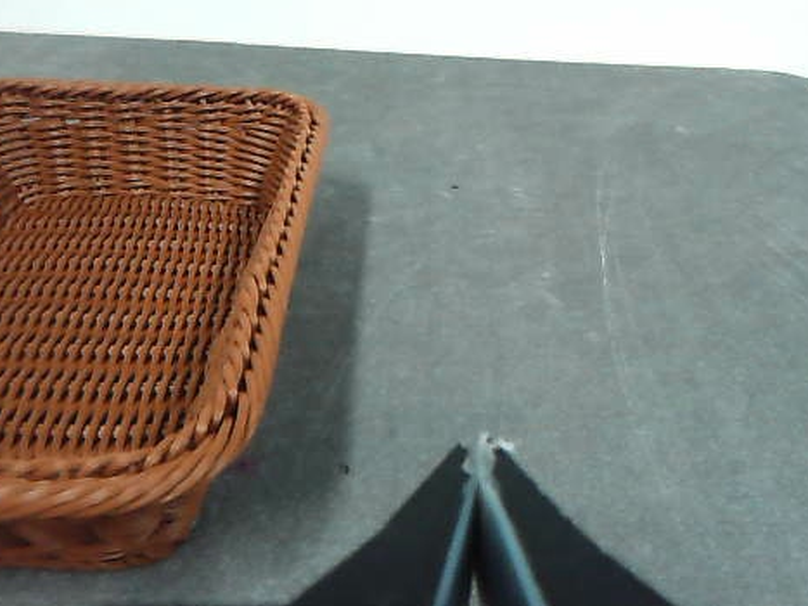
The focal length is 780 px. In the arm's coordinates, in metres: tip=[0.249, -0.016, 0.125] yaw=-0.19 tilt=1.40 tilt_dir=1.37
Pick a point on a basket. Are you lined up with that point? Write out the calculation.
Basket: at (83, 288)
Spot straight below the gripper: below the image
Error right in the image ≈ -0.170 m
Error up in the image ≈ 0.201 m
Image right, in the arm's axes = (cos(yaw), sin(yaw)) = (cos(-0.19), sin(-0.19)) = (0.982, -0.189)
Image up, in the arm's axes = (-sin(yaw), cos(yaw)) = (0.189, 0.982)
Move = error right × image right + error up × image up = -0.170 × (0.982, -0.189) + 0.201 × (0.189, 0.982) = (-0.129, 0.230) m
Target = tip + move = (0.249, -0.016) + (-0.129, 0.230) = (0.120, 0.214) m
Length of the move = √((-0.129)² + 0.230²) = 0.264 m
Lined up (within 0.02 m)? 0.264 ≥ 0.02, so no
